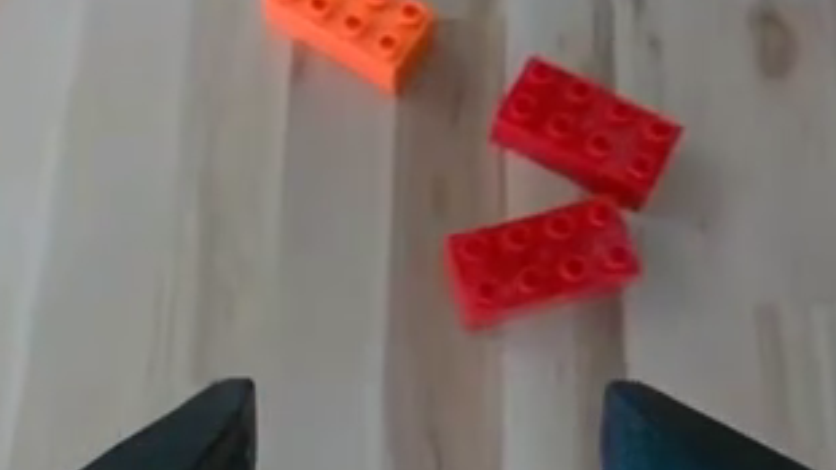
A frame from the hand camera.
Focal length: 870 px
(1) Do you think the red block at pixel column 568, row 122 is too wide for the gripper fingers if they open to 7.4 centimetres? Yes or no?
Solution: No
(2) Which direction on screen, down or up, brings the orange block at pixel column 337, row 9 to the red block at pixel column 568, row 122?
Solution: Down
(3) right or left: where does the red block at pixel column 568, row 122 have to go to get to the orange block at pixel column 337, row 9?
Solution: Left
